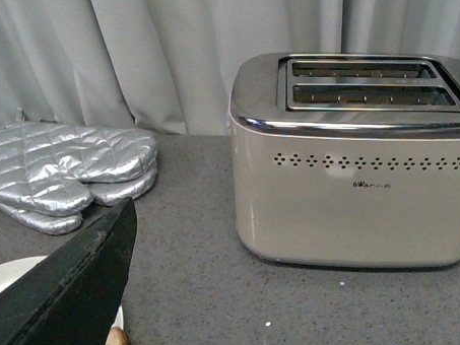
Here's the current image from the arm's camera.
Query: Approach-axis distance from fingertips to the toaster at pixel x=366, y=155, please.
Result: 19.2 centimeters
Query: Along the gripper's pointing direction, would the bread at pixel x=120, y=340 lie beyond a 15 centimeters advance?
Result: no
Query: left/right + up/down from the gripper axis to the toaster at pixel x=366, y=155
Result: 7.6 centimeters to the right, 12.0 centimeters down
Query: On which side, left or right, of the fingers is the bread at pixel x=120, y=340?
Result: left
